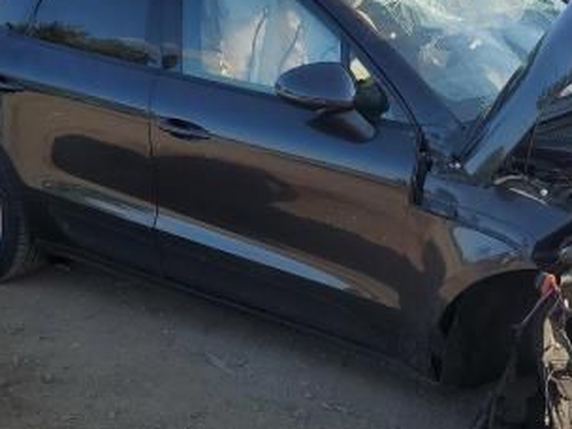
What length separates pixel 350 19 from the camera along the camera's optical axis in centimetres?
344

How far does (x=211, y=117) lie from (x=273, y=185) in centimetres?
40

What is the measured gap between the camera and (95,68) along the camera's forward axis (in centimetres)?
421

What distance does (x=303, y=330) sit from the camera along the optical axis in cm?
372

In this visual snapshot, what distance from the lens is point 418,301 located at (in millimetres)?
3303

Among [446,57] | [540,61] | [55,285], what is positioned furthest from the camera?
[55,285]

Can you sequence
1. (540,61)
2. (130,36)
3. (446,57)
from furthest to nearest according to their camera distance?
(130,36) → (446,57) → (540,61)

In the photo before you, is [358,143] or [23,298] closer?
[358,143]

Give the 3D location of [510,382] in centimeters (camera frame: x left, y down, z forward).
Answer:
(-76, 57, 308)

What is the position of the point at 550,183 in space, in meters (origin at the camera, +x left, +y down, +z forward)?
(-0.89, -0.10, 3.03)

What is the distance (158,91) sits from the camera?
394 centimetres

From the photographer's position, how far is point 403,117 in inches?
129

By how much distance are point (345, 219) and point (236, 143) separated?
0.57 m

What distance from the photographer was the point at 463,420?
353cm

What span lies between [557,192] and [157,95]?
5.83 ft

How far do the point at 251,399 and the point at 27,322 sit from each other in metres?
1.34

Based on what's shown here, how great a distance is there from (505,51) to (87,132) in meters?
1.87

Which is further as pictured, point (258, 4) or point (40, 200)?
point (40, 200)

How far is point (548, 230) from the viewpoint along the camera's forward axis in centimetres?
294

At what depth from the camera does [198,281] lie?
4017 mm

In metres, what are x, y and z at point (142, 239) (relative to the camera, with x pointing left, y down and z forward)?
(0.62, 0.11, 4.15)

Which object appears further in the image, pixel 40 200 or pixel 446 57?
pixel 40 200

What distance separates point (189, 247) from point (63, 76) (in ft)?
3.41
